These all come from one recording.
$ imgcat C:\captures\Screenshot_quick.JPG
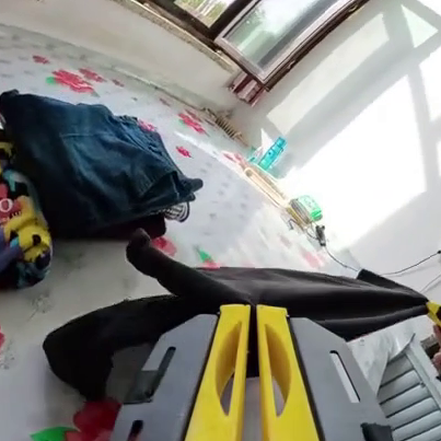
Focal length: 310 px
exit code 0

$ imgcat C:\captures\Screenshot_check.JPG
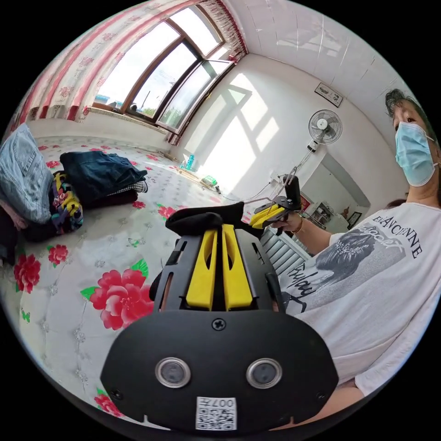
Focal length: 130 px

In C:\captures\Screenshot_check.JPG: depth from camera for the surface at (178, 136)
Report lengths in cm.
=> Somewhere near 149.2 centimeters.
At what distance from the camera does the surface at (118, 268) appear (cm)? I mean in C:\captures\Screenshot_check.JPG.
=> Around 31.5 centimeters.
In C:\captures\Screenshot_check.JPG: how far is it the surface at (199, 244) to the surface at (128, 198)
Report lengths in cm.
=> My estimate is 65.1 centimeters.
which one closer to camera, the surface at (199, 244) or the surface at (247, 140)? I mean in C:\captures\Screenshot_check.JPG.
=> Closer: the surface at (199, 244)
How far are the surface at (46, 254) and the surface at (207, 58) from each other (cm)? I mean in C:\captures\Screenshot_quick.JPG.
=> Around 182.2 centimeters, point to point.
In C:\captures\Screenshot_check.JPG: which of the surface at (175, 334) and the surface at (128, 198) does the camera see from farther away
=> The farther one is the surface at (128, 198).
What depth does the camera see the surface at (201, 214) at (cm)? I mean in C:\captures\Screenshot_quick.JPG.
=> Depth: 103.8 centimeters.
